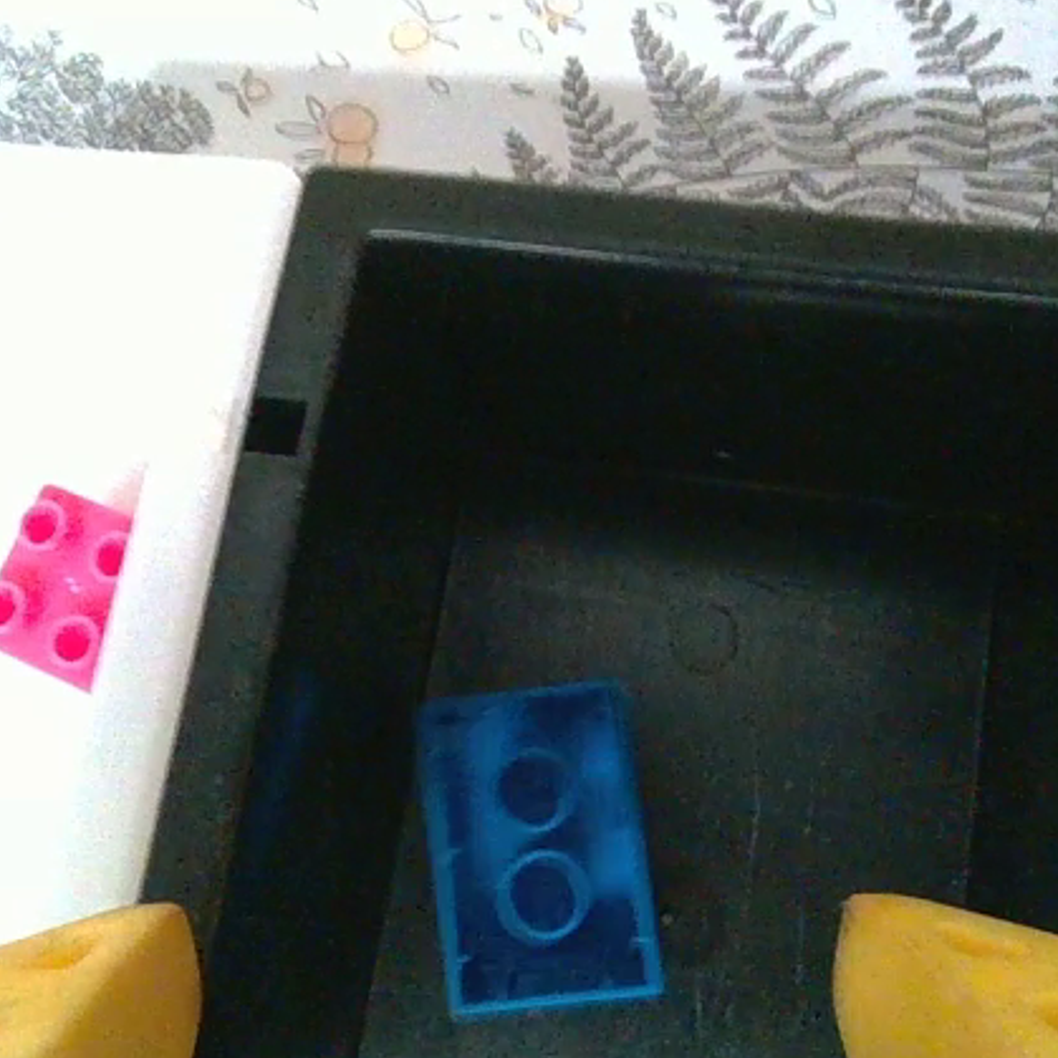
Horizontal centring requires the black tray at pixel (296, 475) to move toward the right.
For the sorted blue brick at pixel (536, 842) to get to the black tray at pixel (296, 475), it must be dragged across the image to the left.
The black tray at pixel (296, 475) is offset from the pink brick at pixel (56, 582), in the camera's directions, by 0.057 metres to the right, 0.013 metres up and 0.063 metres back.
